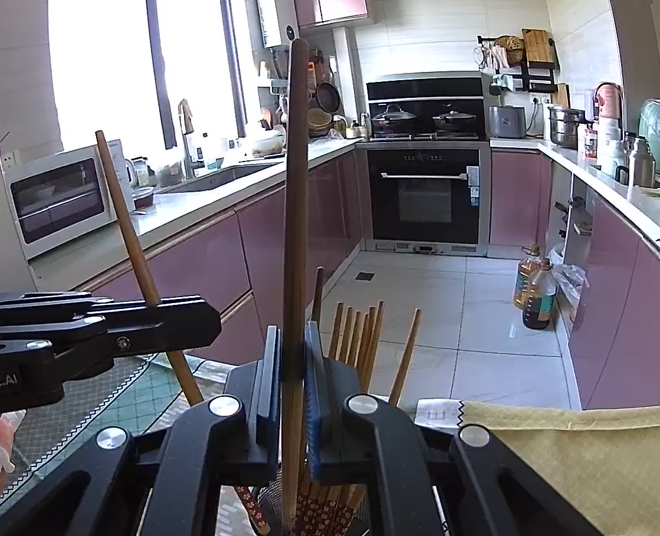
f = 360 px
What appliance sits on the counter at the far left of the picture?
A white microwave or toaster oven
What's the distance from my viewpoint to the darker chopstick at x=295, y=217? Reply in plain English.
I'd say 9.3 cm.
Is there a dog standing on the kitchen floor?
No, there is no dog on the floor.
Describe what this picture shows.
A black gripper holds an upright wooden chopstick above a container of more chopsticks, in a kitchen with pinkish-purple cabinets.
Let me know the depth of the surface at x=321, y=458. Reply in plain English.
7.0 cm.
What's the depth of the surface at x=38, y=130 in this frame? Reply in plain English.
That's 90.7 cm.
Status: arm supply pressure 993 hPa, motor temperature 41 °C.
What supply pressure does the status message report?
993 hPa
Estimate depth: the surface at x=529, y=93. Reply in plain English.
Maybe 218.7 cm.
